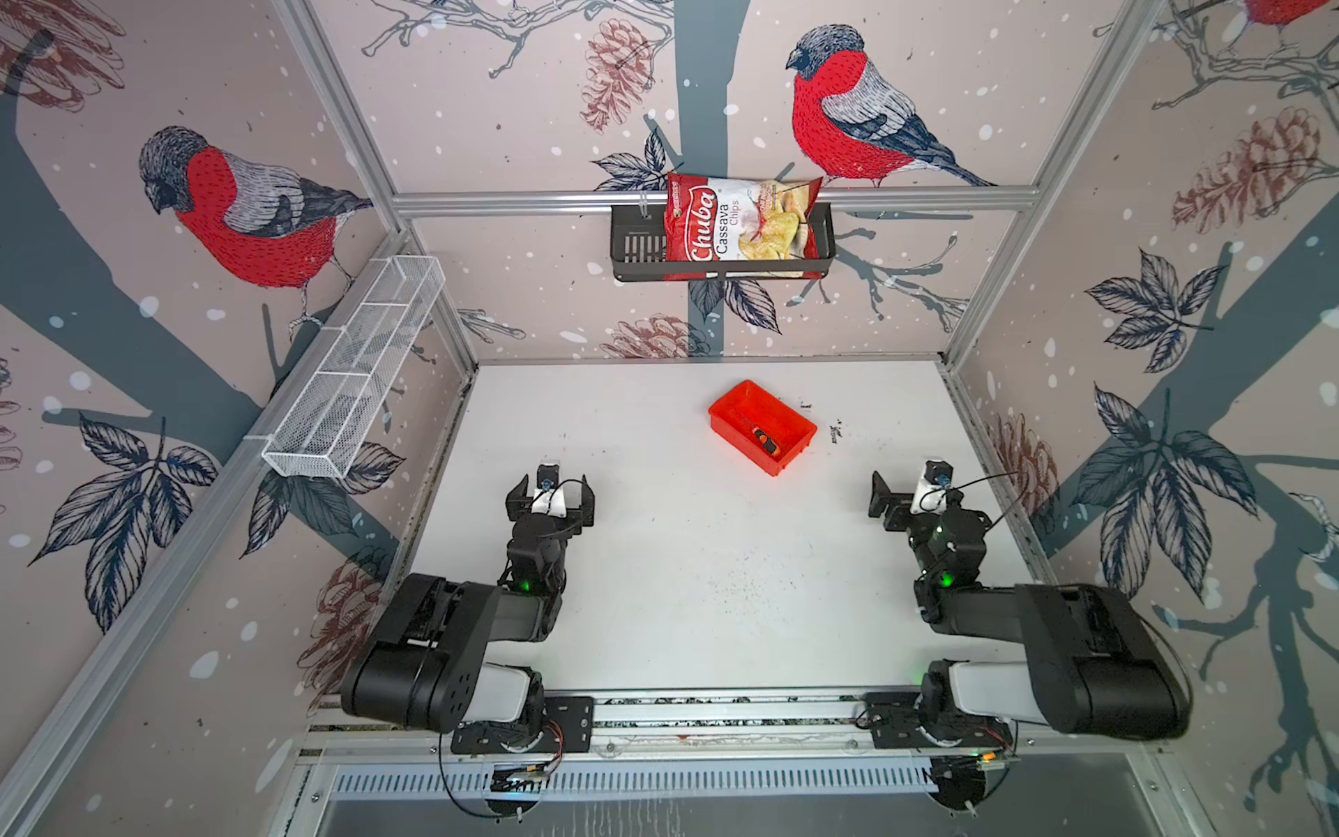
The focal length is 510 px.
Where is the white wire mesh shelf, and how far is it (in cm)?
(321, 436), 70.7 cm
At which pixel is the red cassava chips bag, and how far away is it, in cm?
(710, 217), 89.0 cm
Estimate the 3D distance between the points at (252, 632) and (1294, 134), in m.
1.360
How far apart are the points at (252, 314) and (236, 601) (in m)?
0.373
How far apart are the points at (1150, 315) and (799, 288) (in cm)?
60.2
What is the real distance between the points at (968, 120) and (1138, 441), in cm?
58.2
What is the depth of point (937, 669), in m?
0.682
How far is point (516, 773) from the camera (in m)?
0.718
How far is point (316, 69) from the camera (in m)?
0.767
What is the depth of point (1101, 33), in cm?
77.0
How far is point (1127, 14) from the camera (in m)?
0.738
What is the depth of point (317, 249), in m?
0.790
